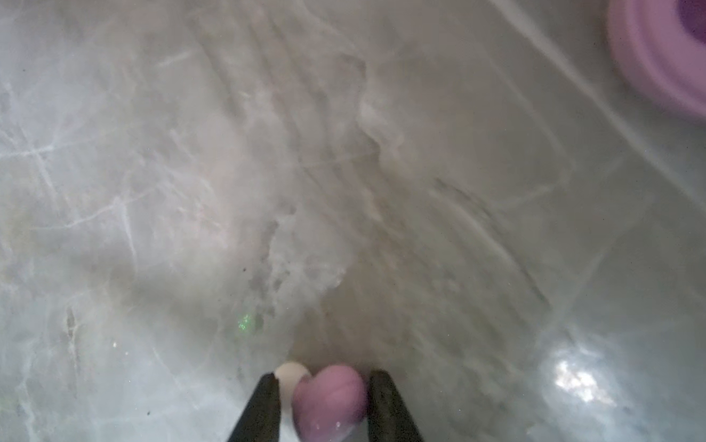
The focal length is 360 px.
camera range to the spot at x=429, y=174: 8.8 cm
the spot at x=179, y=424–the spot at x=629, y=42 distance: 15.4 cm
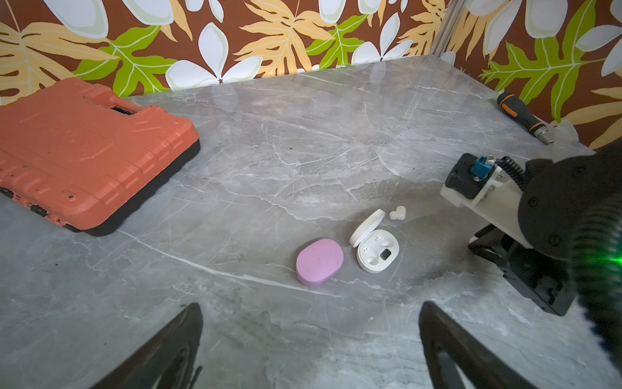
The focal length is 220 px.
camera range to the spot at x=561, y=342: 24.4 cm
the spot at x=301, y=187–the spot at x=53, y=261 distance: 31.4 cm
